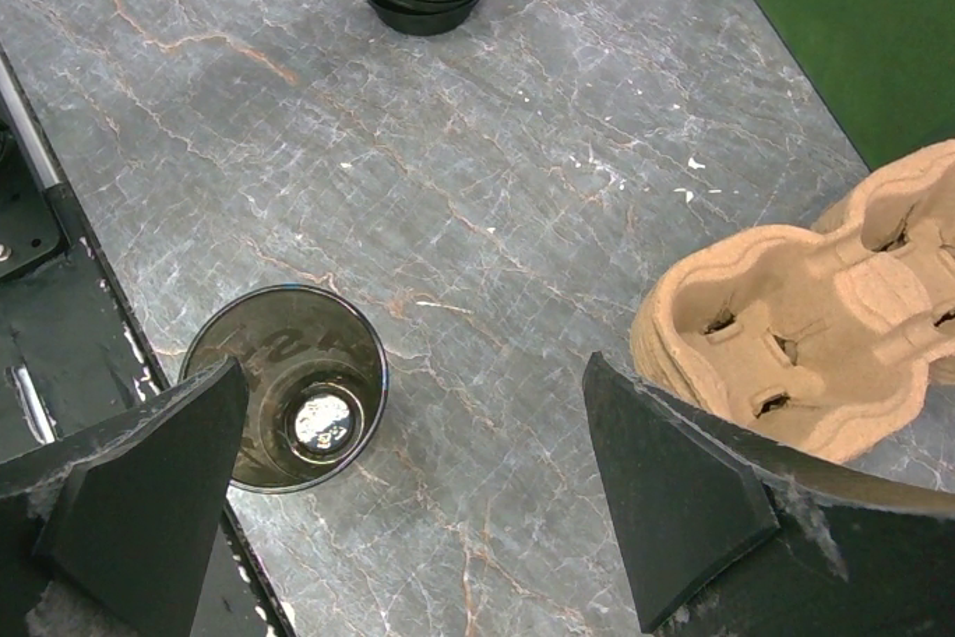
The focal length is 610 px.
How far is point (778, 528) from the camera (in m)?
0.070
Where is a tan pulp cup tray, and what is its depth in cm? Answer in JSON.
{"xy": [799, 328], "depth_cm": 29.6}
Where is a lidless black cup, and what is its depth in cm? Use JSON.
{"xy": [302, 340], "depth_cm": 30.7}
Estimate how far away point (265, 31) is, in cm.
44.5
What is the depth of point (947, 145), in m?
0.296
